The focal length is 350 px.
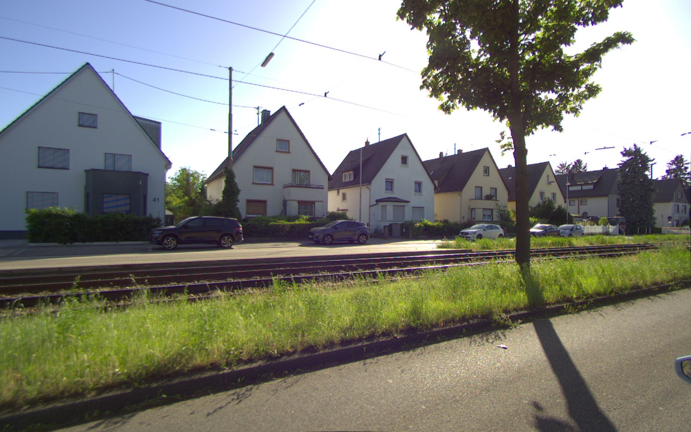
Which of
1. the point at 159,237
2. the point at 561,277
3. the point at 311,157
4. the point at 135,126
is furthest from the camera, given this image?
the point at 311,157

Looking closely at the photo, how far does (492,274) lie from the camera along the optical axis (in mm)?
7042

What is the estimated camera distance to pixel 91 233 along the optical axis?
19.7m

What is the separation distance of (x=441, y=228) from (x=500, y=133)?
25.5 m

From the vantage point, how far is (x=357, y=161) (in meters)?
40.6

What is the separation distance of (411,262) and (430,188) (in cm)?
2905

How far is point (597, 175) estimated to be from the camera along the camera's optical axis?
210ft

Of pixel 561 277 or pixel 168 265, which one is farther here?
pixel 168 265

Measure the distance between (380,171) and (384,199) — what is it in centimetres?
300

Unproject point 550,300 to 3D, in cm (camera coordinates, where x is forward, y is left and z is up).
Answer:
(620, -355, -137)

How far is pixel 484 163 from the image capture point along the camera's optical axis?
45.5 metres

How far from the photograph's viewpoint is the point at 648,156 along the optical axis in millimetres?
57834

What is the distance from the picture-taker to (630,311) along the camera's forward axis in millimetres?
6019

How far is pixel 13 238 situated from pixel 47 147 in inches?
231

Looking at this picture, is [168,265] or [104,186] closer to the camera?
[168,265]

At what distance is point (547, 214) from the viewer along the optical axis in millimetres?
44781

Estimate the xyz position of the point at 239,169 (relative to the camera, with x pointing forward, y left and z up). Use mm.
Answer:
(29455, 9032, 3938)

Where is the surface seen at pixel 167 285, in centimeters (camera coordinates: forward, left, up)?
(834, 425, -151)

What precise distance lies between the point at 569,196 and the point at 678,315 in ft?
233

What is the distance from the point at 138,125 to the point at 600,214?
59.3 metres

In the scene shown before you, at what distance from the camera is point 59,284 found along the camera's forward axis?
7.80 m

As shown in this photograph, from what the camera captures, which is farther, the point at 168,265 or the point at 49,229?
the point at 49,229

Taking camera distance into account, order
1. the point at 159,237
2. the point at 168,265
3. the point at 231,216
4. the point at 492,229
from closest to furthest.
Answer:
the point at 168,265 < the point at 159,237 < the point at 231,216 < the point at 492,229
